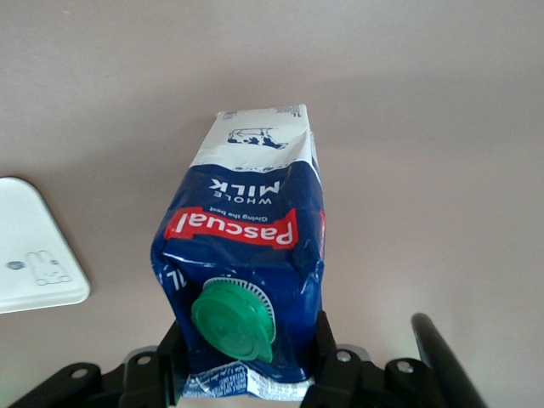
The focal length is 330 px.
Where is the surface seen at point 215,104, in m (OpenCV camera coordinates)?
(-0.069, -0.119, 0.386)

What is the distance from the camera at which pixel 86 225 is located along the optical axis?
1.538 ft

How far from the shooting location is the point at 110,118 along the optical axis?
1.305 ft

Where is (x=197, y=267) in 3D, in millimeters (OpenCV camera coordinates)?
(-29, 23, 123)

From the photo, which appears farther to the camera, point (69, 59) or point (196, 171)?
point (69, 59)

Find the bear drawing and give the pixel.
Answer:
(33, 255)

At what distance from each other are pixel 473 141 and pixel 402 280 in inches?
8.68

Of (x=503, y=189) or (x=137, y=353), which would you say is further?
(x=503, y=189)

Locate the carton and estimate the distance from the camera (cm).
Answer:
[246,222], 14.3 cm

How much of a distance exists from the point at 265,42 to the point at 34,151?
1.069 ft

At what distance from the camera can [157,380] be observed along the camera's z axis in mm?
103

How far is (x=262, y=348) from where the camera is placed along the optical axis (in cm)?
11.9

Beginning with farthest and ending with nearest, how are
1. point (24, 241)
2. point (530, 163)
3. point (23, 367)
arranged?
point (23, 367)
point (24, 241)
point (530, 163)

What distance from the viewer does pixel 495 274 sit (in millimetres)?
483

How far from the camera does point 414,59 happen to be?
0.356 meters

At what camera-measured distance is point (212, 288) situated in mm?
119

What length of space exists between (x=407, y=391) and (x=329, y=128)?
1.095 feet

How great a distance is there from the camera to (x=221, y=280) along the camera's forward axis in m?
0.122

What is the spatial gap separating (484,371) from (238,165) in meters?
0.645
